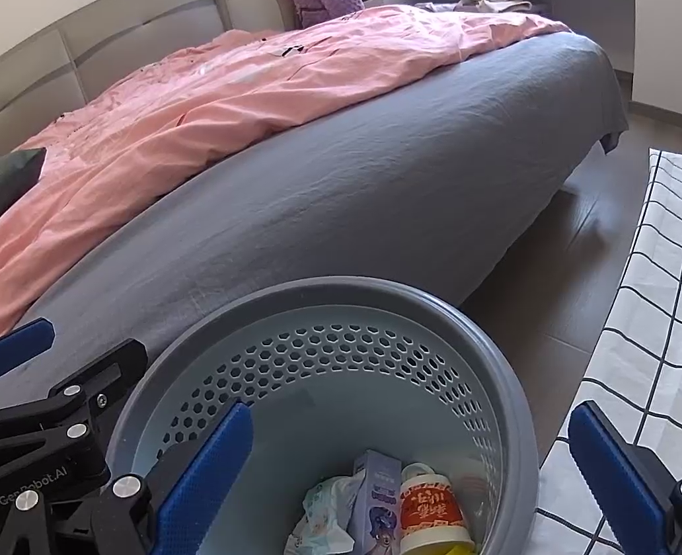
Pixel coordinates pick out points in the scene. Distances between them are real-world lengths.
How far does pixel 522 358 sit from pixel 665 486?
74.3 cm

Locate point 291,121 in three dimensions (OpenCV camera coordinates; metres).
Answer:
(-0.068, -0.195, 0.483)

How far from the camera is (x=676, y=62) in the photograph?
108.0 cm

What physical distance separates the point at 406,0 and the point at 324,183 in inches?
94.54

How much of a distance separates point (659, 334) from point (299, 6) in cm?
188.1

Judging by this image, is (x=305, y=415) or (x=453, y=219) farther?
(x=453, y=219)

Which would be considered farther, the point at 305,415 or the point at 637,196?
the point at 637,196

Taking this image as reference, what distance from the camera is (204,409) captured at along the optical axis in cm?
30.0

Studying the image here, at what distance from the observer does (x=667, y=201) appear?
26.6 cm

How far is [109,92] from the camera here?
1.623m

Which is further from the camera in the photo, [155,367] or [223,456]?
[155,367]

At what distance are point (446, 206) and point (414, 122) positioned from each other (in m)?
0.112

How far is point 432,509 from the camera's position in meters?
0.324

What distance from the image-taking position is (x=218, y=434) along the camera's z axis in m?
0.089

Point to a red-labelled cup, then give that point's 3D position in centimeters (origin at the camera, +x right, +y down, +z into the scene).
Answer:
(430, 516), at (7.4, 21.8, 31.7)

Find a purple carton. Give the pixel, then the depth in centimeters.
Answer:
(375,522), 33.6 centimeters

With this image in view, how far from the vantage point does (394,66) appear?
538mm

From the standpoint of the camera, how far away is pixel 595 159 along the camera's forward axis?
1168 mm

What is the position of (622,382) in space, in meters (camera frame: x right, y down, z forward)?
(0.153, 0.058, 0.179)
